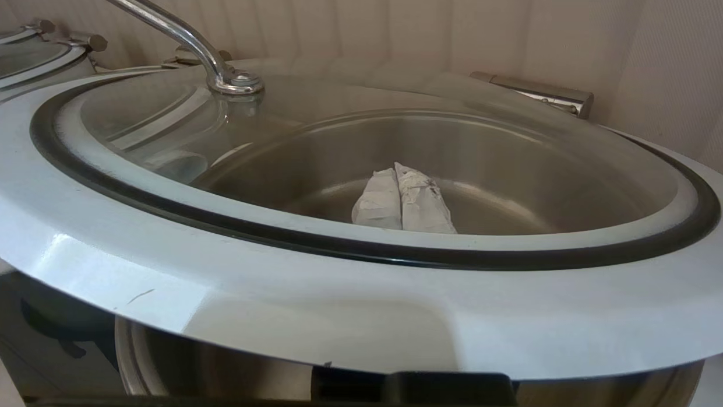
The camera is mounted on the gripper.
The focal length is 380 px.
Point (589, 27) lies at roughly 12 inches from the camera.
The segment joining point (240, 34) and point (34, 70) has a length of 16 inches.
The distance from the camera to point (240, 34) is 23 inches.
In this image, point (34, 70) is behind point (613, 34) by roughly 15 inches.
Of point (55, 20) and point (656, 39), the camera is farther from point (55, 20).
